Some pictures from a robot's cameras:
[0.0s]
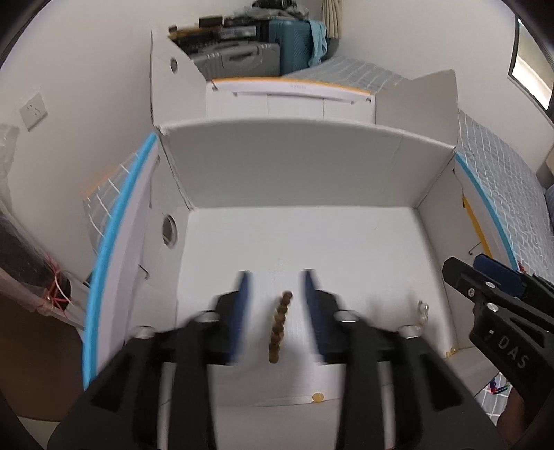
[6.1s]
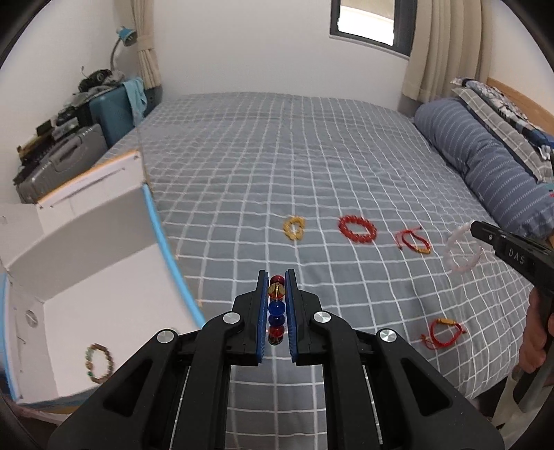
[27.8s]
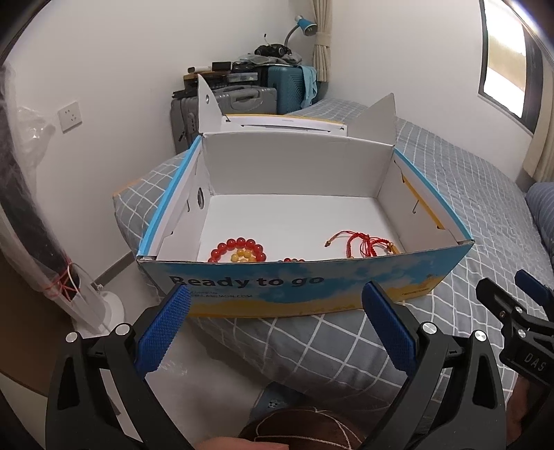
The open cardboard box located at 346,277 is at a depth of 16.6 centimeters.
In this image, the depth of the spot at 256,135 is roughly 29.8 centimeters.
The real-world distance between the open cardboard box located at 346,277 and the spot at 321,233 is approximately 15.5 centimeters.
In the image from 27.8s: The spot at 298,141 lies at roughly 31.0 centimeters from the camera.
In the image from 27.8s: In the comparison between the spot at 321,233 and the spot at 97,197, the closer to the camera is the spot at 321,233.
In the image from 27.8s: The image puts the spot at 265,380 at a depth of 56.9 centimeters.
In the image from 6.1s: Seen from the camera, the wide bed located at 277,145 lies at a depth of 64.7 centimeters.
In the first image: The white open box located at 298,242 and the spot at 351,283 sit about 7.4 centimeters from each other.
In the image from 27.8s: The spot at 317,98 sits 120.5 centimeters from the camera.
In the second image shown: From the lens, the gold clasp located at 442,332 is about 22.9 centimeters away.
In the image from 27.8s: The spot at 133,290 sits 77.4 centimeters from the camera.
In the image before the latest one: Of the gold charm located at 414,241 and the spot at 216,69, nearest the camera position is the gold charm located at 414,241.
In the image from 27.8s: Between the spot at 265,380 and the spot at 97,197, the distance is 91.7 centimeters.
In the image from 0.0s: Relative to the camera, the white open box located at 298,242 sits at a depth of 23.3 centimeters.
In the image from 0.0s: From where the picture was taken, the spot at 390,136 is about 17.4 centimeters away.
